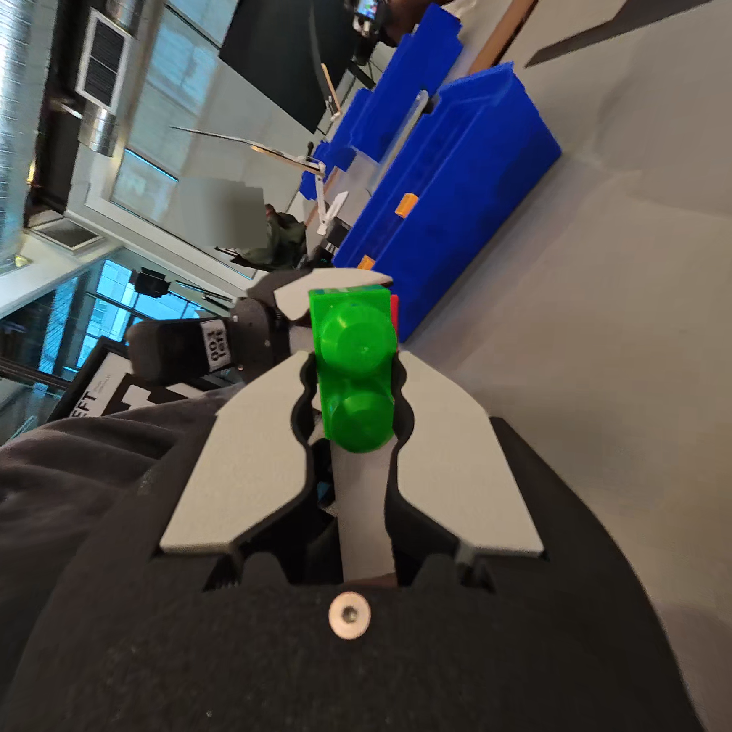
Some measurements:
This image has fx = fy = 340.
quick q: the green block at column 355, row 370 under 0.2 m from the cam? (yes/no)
yes
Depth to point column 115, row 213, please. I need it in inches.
Its depth is about 169.0 in.
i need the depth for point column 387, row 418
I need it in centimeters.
Approximately 13.0 cm.
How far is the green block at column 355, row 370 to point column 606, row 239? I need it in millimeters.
Estimated: 266 mm.
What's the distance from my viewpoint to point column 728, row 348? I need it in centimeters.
Close to 18.3 cm.
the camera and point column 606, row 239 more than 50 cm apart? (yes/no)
no
